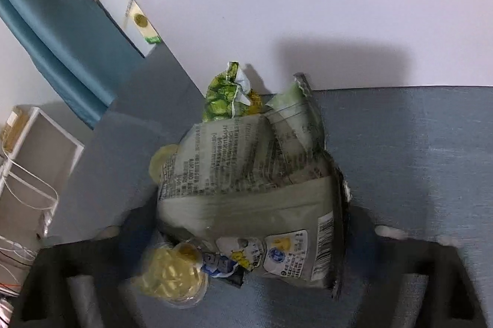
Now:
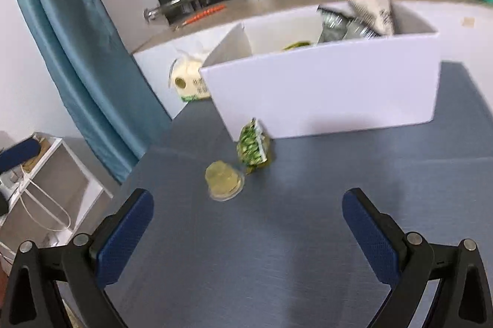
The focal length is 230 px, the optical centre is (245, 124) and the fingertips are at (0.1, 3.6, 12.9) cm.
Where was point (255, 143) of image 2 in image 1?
[230, 111]
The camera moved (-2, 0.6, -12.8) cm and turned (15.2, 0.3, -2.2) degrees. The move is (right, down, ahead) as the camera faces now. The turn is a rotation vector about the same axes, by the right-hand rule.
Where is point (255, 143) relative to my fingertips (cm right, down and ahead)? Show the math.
Match in image 1: (230, 111)
Lens distortion: small
Without the rotation = (230, 111) rotated by (-15.2, -0.3, 2.2) degrees = (228, 172)
Disparity in y = 172 - 143 = 29 px
Pixels from centre = 172 - 124 = 48 px
Depth = (focal length * move down - pixels from centre * move ahead) / disparity = (230 * 0.6 - 48 * (-12.8)) / 29 = (138 - (-614.4)) / 29 = 752.4 / 29 = 25.9 cm
Right of the camera = (x - centre x) * depth / focal length = (255 - 245) * 25.9 / 230 = 1.1 cm
Down from the camera = (y - centre y) * depth / focal length = (143 - 124) * 25.9 / 230 = 2.1 cm
Offset = (right, down, depth) - fingertips = (1.1, 2.1, 25.9) - (0.1, 3.6, 12.9) = (1.0, -1.5, 13.0) cm
Between the fingers? no
